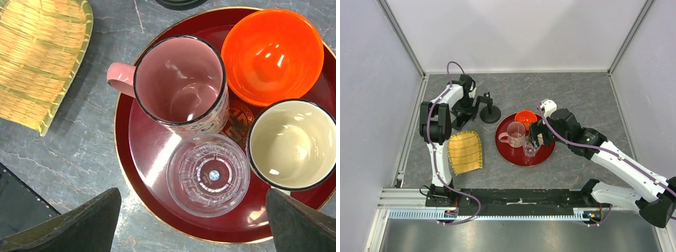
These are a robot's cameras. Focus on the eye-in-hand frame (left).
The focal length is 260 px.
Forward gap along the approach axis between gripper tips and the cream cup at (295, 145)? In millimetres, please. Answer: 137
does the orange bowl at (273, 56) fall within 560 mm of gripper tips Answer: yes
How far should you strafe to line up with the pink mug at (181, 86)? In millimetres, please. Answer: left: 15
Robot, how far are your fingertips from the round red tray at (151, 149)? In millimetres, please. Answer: 220
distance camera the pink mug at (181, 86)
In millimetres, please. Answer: 328
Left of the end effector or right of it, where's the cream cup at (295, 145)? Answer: right
